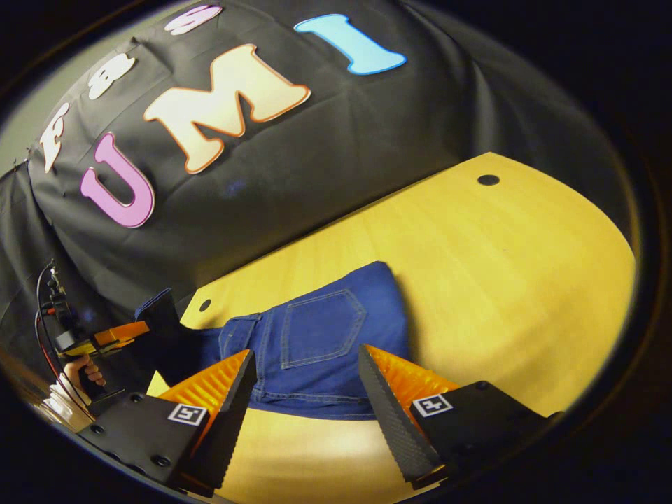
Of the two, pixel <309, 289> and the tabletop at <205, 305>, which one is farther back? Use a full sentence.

Given pixel <309, 289> and the tabletop at <205, 305>, the farther one from the lens is the tabletop at <205, 305>.

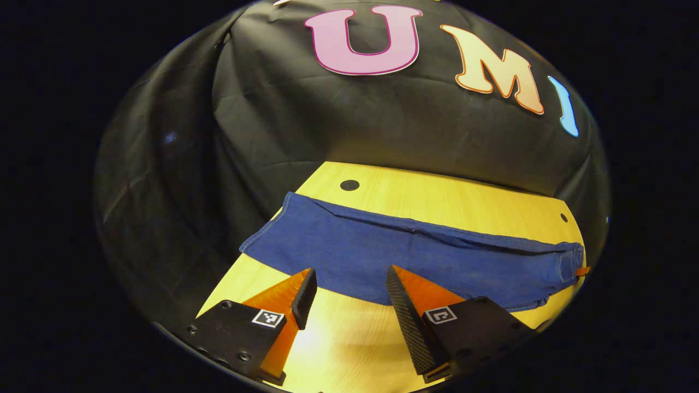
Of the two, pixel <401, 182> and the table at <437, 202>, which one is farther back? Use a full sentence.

Given pixel <401, 182> and the table at <437, 202>, the farther one from the lens is pixel <401, 182>.

